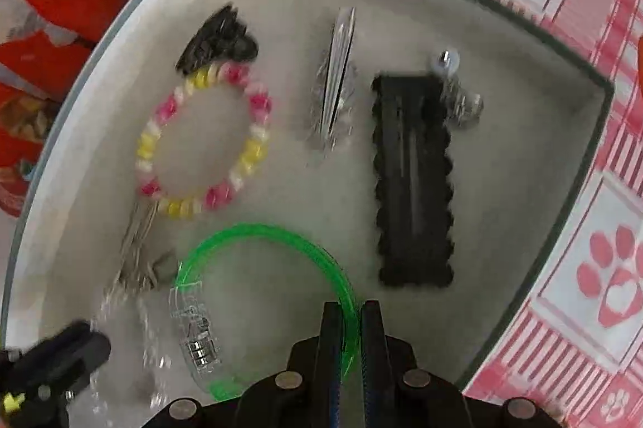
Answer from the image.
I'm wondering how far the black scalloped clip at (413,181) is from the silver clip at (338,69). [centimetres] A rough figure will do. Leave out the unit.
5
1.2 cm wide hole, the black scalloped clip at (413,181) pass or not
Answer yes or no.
No
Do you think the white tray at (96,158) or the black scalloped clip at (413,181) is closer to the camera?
black scalloped clip
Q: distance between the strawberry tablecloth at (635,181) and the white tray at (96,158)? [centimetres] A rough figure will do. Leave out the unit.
28
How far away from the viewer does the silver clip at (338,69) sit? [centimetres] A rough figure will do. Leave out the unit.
13
